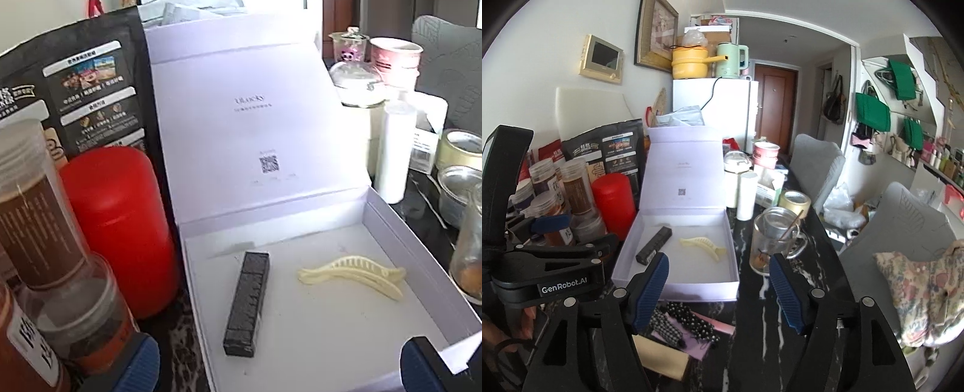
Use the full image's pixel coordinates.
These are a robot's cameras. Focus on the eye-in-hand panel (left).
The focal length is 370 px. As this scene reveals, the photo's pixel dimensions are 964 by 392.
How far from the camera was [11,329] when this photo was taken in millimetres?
165

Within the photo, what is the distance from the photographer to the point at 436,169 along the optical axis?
21.28 inches

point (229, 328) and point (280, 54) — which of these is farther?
point (280, 54)

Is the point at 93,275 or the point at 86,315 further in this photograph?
the point at 93,275

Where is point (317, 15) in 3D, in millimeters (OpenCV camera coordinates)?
(96, -245, 452)

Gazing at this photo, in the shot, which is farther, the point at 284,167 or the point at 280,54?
the point at 280,54

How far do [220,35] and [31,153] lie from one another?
0.324m

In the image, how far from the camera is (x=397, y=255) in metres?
0.371

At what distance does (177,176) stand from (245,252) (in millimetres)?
113

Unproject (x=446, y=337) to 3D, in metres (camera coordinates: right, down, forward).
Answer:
(0.192, 0.129, 0.291)

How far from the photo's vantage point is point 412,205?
47.1cm

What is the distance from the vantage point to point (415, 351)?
9.4 cm

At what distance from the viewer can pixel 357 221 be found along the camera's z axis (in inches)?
17.23

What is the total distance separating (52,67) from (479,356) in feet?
1.644

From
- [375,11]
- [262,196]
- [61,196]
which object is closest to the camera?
[61,196]

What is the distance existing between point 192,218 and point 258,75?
0.668ft

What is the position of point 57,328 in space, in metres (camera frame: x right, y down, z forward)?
(-0.129, 0.087, 0.224)

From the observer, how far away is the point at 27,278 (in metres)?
0.224

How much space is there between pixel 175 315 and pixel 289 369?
130 millimetres

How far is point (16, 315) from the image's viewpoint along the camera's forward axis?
17.5cm

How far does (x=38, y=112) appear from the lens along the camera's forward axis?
327 millimetres

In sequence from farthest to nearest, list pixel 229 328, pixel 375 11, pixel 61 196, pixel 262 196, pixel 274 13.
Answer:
1. pixel 375 11
2. pixel 274 13
3. pixel 262 196
4. pixel 229 328
5. pixel 61 196

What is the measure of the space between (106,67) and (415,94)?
1.426 feet
